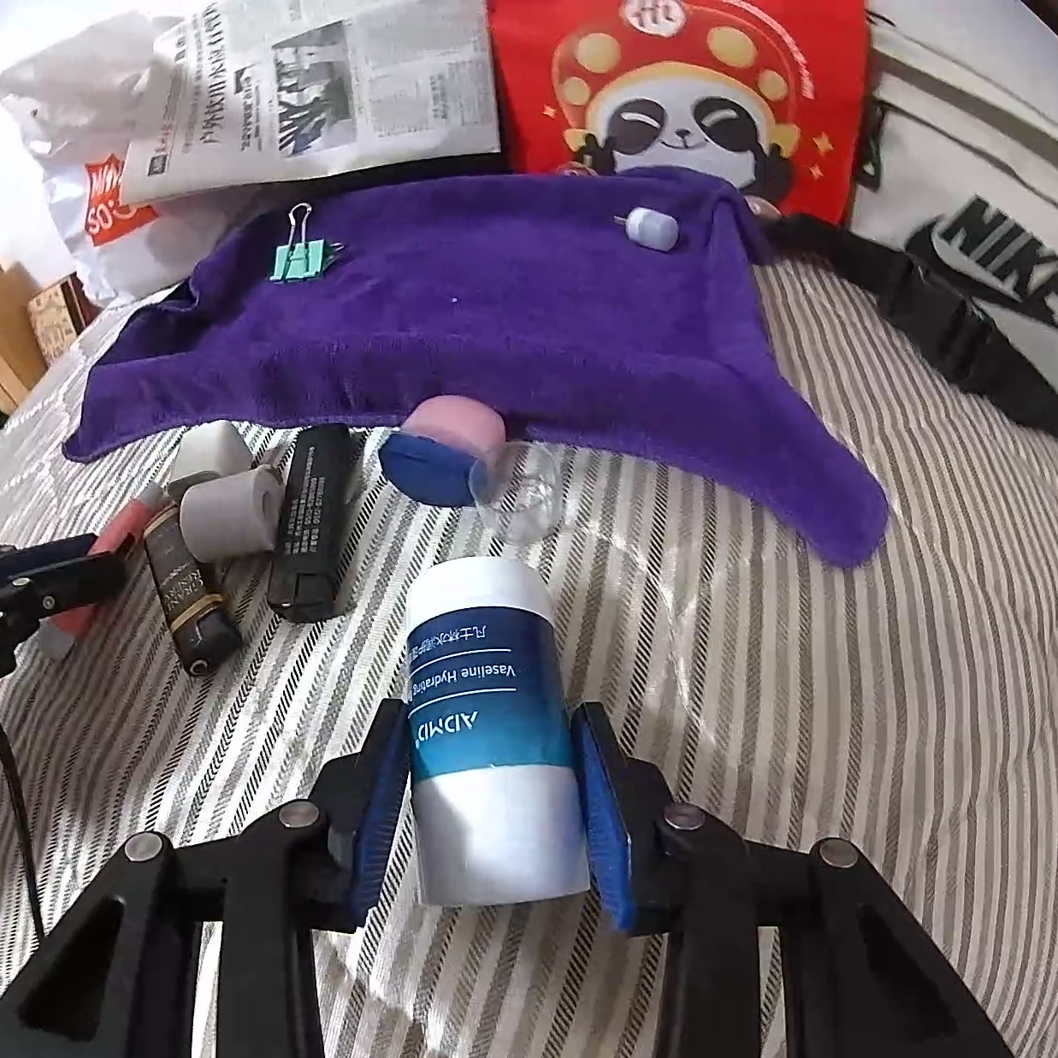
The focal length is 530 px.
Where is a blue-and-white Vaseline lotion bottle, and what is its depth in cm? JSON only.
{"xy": [497, 797], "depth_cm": 8.7}
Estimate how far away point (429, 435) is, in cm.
16.4
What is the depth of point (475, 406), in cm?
17.0
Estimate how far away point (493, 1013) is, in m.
0.092
